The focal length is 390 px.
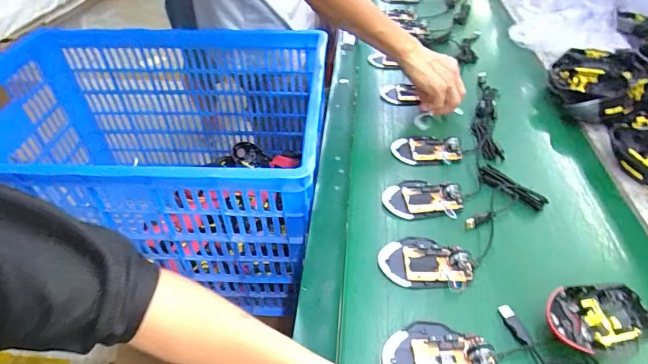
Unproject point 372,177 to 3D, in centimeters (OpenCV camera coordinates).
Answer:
(7.5, -0.7, 60.7)

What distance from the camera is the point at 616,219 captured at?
66.6cm

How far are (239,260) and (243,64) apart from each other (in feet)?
1.53

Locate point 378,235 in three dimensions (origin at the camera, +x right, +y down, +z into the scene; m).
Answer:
(0.073, 0.072, 0.527)

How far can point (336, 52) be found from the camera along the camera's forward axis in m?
0.92

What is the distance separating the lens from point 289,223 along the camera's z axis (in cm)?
60.9

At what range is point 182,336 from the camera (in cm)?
32.9

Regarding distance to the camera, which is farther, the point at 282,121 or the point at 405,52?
the point at 282,121

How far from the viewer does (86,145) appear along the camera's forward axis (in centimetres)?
102.0

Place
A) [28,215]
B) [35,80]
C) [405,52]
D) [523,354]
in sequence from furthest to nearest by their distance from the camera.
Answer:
[35,80], [405,52], [523,354], [28,215]

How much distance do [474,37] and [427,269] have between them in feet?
2.30

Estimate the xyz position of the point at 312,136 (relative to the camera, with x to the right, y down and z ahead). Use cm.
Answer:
(-1.7, -7.0, 60.0)

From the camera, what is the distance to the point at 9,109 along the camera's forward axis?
2.723 ft

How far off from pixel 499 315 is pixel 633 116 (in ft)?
1.53

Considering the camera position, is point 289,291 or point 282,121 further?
point 282,121

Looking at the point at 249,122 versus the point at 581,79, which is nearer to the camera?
the point at 581,79

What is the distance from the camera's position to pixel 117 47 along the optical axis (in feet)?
2.89

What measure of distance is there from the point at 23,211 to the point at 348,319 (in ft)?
1.06

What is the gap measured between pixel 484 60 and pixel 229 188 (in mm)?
801

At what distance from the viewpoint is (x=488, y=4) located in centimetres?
112.8

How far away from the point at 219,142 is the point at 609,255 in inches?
34.25

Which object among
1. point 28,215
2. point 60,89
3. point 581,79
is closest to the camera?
point 28,215

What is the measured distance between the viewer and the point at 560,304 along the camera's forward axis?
427 mm
